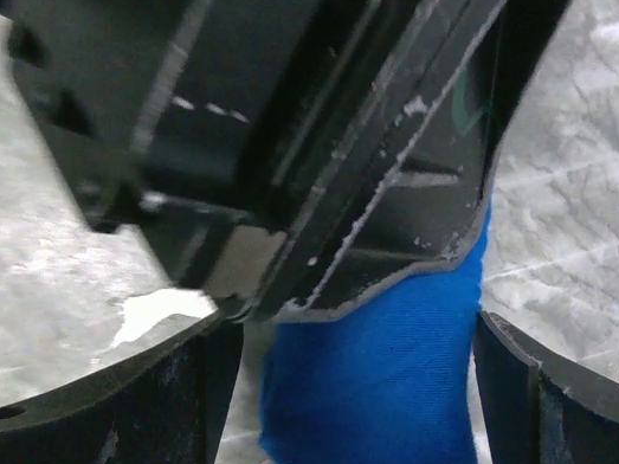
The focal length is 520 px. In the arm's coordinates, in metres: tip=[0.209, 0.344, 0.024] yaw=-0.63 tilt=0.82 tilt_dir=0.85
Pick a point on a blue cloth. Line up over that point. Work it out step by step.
Blue cloth: pixel (366, 440)
Going straight down, the gripper lands at: (357, 322)
Error right in the image ≈ 0.001 m
Error up in the image ≈ -0.022 m
Image right, in the arm's axes = (cos(yaw), sin(yaw)) = (cos(-0.63), sin(-0.63)) = (0.808, -0.589)
Image up, in the arm's axes = (-sin(yaw), cos(yaw)) = (0.589, 0.808)
Move = error right · image right + error up · image up = 0.001 · (0.808, -0.589) + (-0.022) · (0.589, 0.808) = (-0.012, -0.018) m
Goal = tip + move = (0.209, 0.344) + (-0.012, -0.018) = (0.197, 0.326) m
Length of the move = √((-0.012)² + (-0.018)²) = 0.022 m
Already lined up (within 0.02 m)? 0.022 ≥ 0.02, so no
